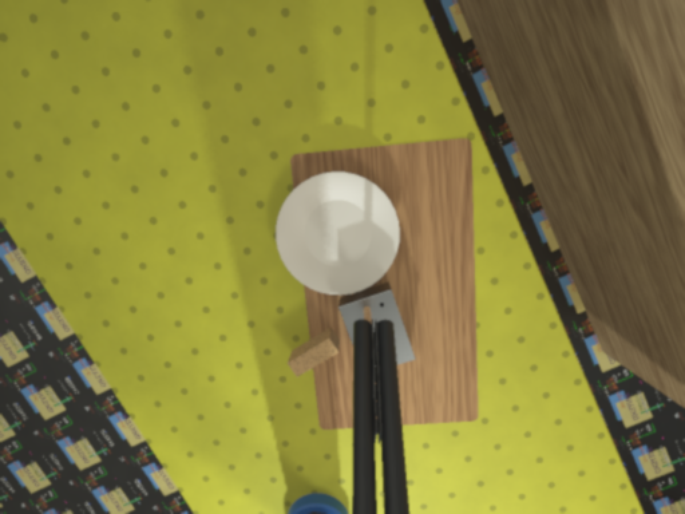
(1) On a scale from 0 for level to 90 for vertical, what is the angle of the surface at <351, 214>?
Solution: About 0 degrees.
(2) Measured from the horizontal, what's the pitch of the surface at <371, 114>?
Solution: About 0 degrees.
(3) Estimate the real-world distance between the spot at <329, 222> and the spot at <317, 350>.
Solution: About 154 mm.
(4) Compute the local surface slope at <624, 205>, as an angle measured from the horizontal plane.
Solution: About 90 degrees.
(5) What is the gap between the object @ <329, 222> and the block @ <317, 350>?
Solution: About 49 mm.
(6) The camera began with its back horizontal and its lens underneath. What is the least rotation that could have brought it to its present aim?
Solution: About 11 degrees.
